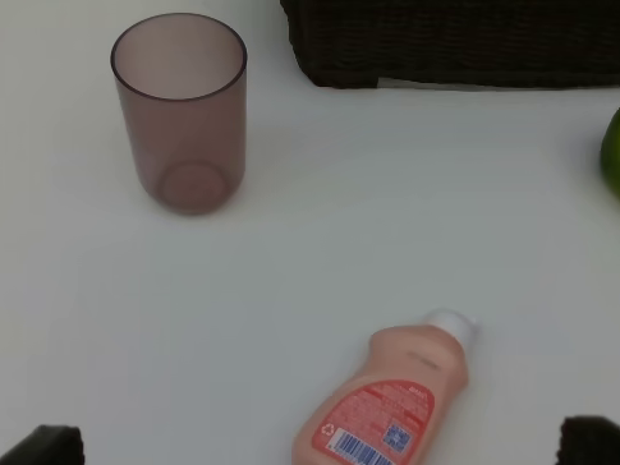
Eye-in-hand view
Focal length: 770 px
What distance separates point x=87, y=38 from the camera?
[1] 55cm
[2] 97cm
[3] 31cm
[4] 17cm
1
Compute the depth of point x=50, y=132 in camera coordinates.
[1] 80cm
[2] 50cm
2
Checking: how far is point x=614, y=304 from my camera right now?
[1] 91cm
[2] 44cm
2
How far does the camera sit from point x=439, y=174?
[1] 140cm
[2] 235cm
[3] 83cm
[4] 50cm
4
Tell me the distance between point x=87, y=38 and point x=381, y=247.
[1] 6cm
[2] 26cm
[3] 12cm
2
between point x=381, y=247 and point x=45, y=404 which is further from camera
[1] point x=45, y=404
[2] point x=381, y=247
2
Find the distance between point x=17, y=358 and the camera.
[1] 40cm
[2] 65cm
1
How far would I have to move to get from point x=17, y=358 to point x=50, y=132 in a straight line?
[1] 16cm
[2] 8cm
1
